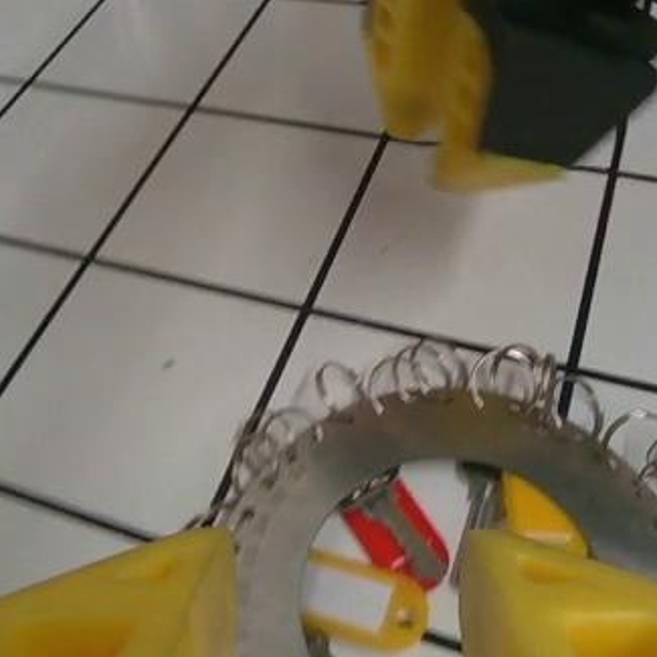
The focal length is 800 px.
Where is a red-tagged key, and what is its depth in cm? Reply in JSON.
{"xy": [387, 522], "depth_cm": 24.9}
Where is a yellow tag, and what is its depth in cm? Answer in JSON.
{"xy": [368, 605], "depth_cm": 23.5}
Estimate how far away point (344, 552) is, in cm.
24.7
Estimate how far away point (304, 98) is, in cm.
38.9
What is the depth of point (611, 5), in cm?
21.1
